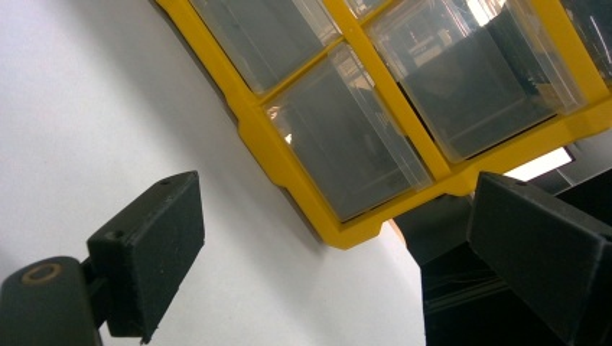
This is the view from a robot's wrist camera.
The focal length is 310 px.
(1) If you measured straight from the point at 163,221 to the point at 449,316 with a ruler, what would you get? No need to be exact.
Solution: 151 cm.
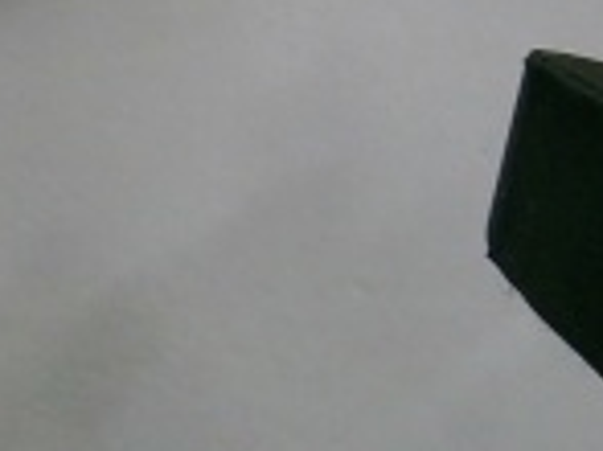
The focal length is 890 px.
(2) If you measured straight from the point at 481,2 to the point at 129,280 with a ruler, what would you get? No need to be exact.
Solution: 9 cm.
